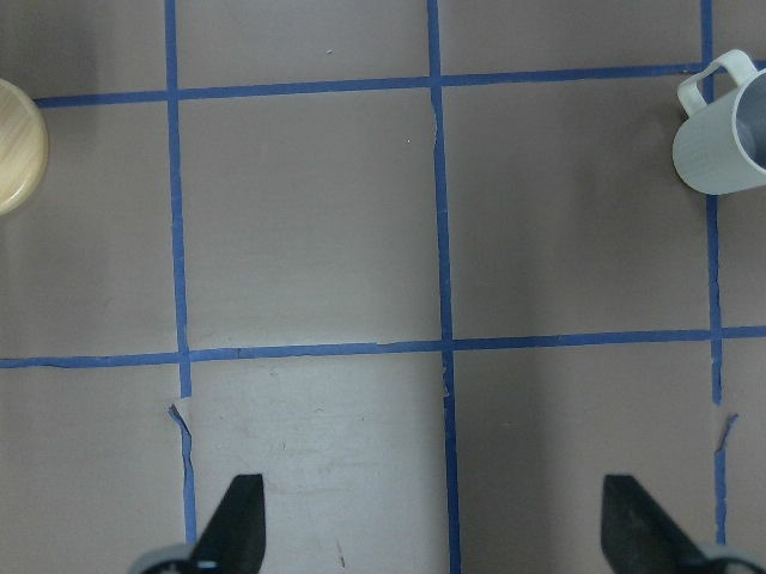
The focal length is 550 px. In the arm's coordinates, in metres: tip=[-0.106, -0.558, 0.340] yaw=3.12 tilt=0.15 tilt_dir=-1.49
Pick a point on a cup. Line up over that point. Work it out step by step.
Cup: at (719, 144)
Where the gripper would land: (409, 367)
Error right in the image: about 0.237 m
Error up in the image: about 0.174 m
Image right, in the arm's axes = (cos(yaw), sin(yaw)) = (cos(3.12), sin(3.12)) = (-1.000, 0.022)
Image up, in the arm's axes = (-sin(yaw), cos(yaw)) = (-0.022, -1.000)
Move = error right * image right + error up * image up = 0.237 * (-1.000, 0.022) + 0.174 * (-0.022, -1.000) = (-0.241, -0.169) m
Target = tip + move = (-0.106, -0.558) + (-0.241, -0.169) = (-0.347, -0.727) m
Distance to move = sqrt((-0.241)^2 + (-0.169)^2) = 0.294 m
Lined up to begin with (within 0.02 m)? 0.294 >= 0.02, so no
